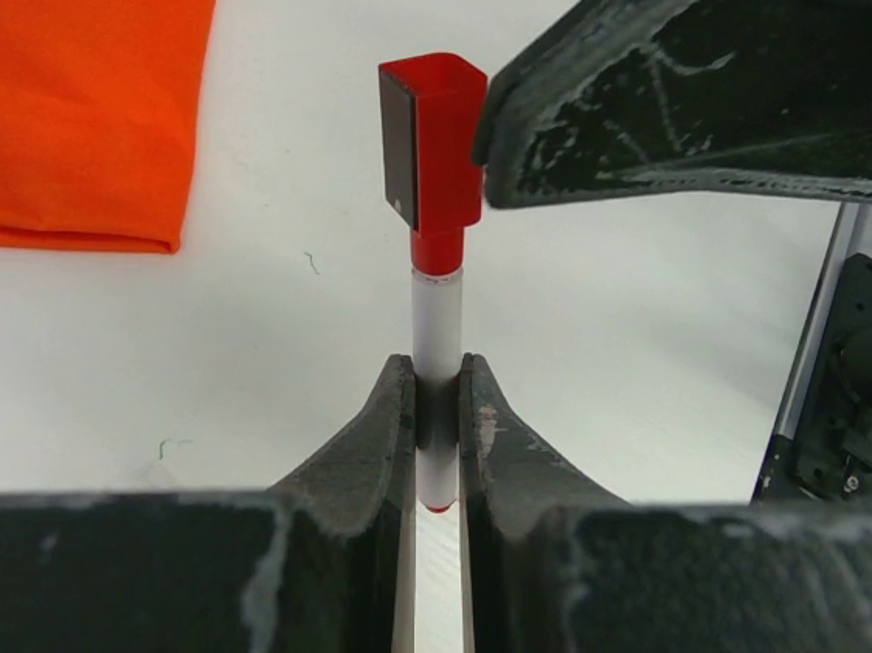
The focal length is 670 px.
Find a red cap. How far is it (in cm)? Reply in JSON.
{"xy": [432, 86], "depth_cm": 8.9}
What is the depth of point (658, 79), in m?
0.07
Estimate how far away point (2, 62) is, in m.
0.40
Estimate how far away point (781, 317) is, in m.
0.47
